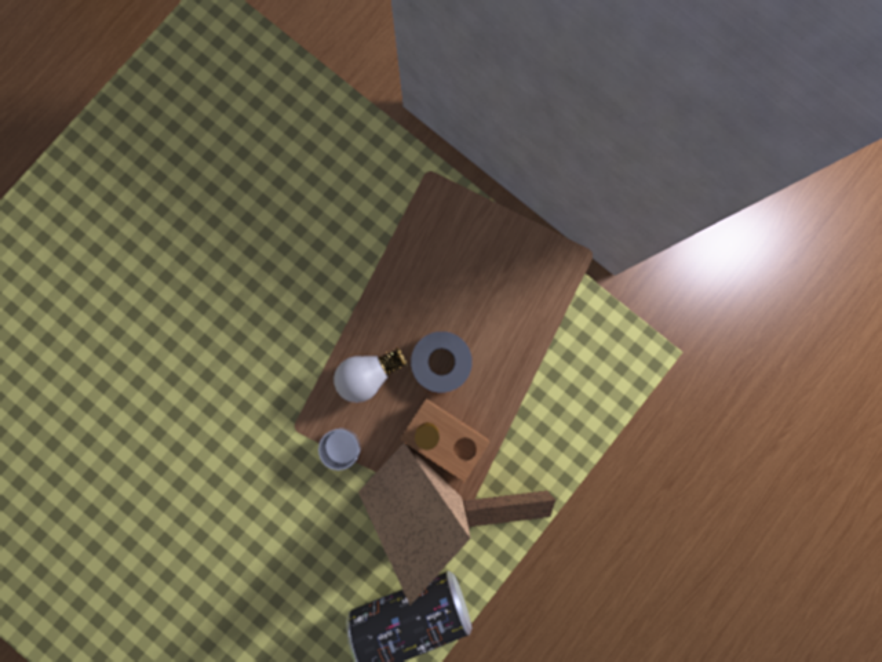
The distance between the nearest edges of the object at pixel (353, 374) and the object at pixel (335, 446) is 3.2 cm.
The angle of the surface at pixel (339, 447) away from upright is 90°.
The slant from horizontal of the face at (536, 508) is 54°.
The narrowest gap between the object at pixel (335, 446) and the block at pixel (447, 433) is 4.6 cm.
